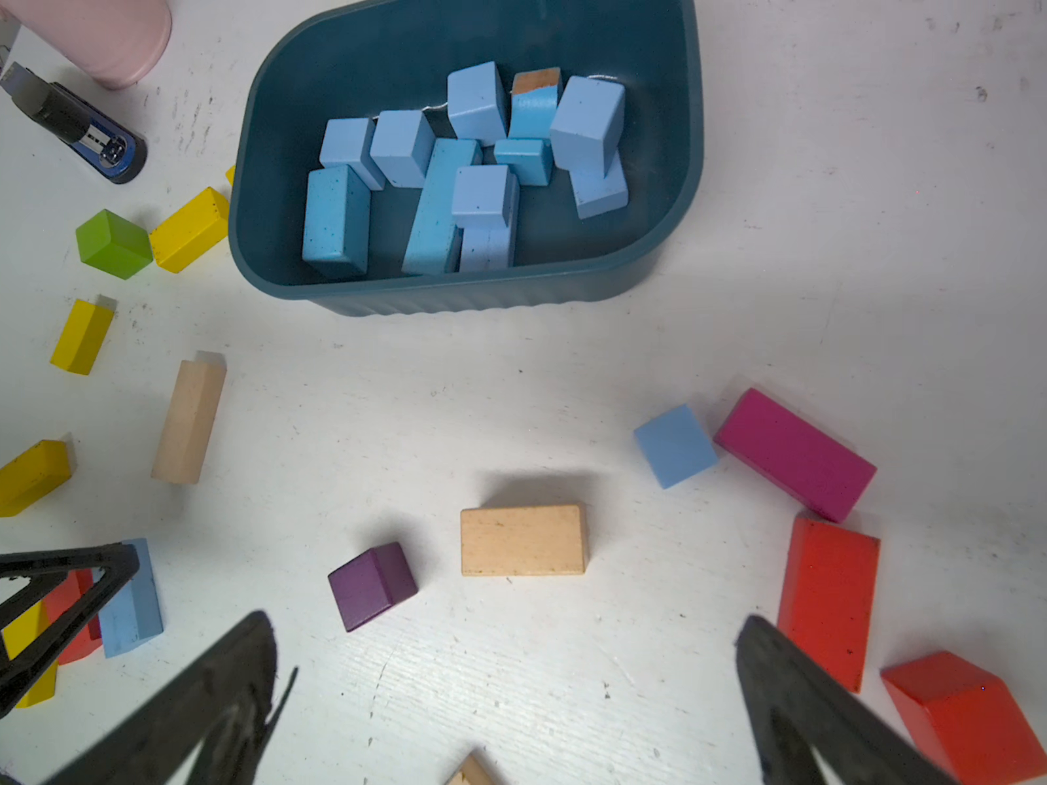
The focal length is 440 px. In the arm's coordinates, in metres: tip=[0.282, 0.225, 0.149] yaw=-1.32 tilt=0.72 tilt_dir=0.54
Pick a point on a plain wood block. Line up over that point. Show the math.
Plain wood block: at (521, 540)
Going straight down, the gripper lands at: (566, 566)
Error right in the picture ≈ -0.021 m
Error up in the picture ≈ 0.011 m
Picture right, in the arm's axes = (cos(yaw), sin(yaw)) = (cos(-1.32), sin(-1.32)) = (0.248, -0.969)
Picture up, in the arm's axes = (-sin(yaw), cos(yaw)) = (0.969, 0.248)
Move = error right × picture right + error up × picture up = -0.021 × (0.248, -0.969) + 0.011 × (0.969, 0.248) = (0.005, 0.023) m
Target = tip + move = (0.282, 0.225) + (0.005, 0.023) = (0.287, 0.248) m
Length of the move = √(0.005² + 0.023²) = 0.024 m
Lined up before moving (within 0.02 m)? 0.024 ≥ 0.02, so no
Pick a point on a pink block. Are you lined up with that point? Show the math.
Pink block: at (794, 452)
Going straight down, the gripper lands at: (566, 566)
Error right in the picture ≈ 0.103 m
Error up in the picture ≈ 0.049 m
Picture right, in the arm's axes = (cos(yaw), sin(yaw)) = (cos(-1.32), sin(-1.32)) = (0.248, -0.969)
Picture up, in the arm's axes = (-sin(yaw), cos(yaw)) = (0.969, 0.248)
Move = error right × picture right + error up × picture up = 0.103 × (0.248, -0.969) + 0.049 × (0.969, 0.248) = (0.073, -0.088) m
Target = tip + move = (0.282, 0.225) + (0.073, -0.088) = (0.355, 0.137) m
Length of the move = √(0.073² + (-0.088)²) = 0.114 m
Lined up (within 0.02 m)? 0.114 ≥ 0.02, so no
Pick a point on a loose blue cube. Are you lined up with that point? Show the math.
Loose blue cube: at (674, 447)
Going straight down, the gripper lands at: (566, 566)
Error right in the picture ≈ 0.051 m
Error up in the picture ≈ 0.052 m
Picture right, in the arm's axes = (cos(yaw), sin(yaw)) = (cos(-1.32), sin(-1.32)) = (0.248, -0.969)
Picture up, in the arm's axes = (-sin(yaw), cos(yaw)) = (0.969, 0.248)
Move = error right × picture right + error up × picture up = 0.051 × (0.248, -0.969) + 0.052 × (0.969, 0.248) = (0.063, -0.037) m
Target = tip + move = (0.282, 0.225) + (0.063, -0.037) = (0.345, 0.188) m
Length of the move = √(0.063² + (-0.037)²) = 0.073 m
Lined up (within 0.02 m)? 0.073 ≥ 0.02, so no
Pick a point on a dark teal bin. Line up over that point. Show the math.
Dark teal bin: at (672, 224)
Going straight down, the gripper lands at: (566, 566)
Error right in the picture ≈ 0.050 m
Error up in the picture ≈ 0.133 m
Picture right, in the arm's axes = (cos(yaw), sin(yaw)) = (cos(-1.32), sin(-1.32)) = (0.248, -0.969)
Picture up, in the arm's axes = (-sin(yaw), cos(yaw)) = (0.969, 0.248)
Move = error right × picture right + error up × picture up = 0.050 × (0.248, -0.969) + 0.133 × (0.969, 0.248) = (0.141, -0.015) m
Target = tip + move = (0.282, 0.225) + (0.141, -0.015) = (0.423, 0.210) m
Length of the move = √(0.141² + (-0.015)²) = 0.142 m
Lined up before moving (within 0.02 m)? 0.142 ≥ 0.02, so no
